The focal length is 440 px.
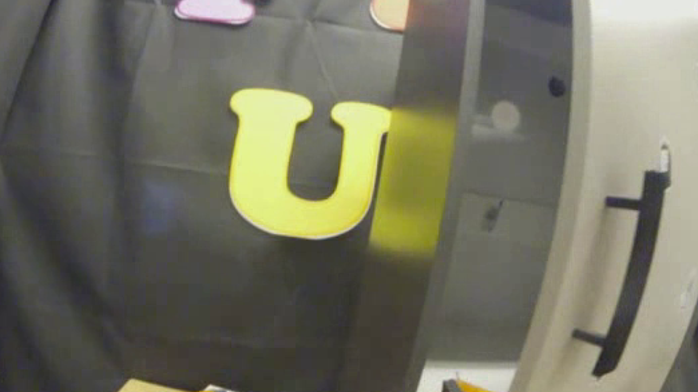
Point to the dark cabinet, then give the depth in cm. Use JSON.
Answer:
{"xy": [405, 241], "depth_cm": 46.4}

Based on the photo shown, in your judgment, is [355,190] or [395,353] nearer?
[395,353]

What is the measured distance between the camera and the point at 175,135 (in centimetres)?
80.9

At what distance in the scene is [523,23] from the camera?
68.7cm

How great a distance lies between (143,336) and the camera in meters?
0.788

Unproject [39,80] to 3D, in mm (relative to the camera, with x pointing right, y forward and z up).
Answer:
(-678, 727, 286)

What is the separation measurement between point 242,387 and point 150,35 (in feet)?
2.961

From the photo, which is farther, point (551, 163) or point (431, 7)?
point (551, 163)

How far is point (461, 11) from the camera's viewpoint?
1.244 feet

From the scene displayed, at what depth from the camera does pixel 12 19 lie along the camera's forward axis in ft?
2.090

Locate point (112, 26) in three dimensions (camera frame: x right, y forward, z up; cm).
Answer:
(-52.9, 78.6, 43.4)

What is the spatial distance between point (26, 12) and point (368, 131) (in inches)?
33.33

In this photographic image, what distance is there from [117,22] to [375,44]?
1.960 feet

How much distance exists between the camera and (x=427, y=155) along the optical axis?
43.8cm

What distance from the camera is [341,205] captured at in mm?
855

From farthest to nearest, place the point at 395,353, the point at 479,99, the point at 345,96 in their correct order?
the point at 345,96
the point at 479,99
the point at 395,353

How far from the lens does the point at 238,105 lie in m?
0.822

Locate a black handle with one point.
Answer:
(634, 262)

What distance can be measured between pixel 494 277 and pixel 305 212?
38.7 centimetres
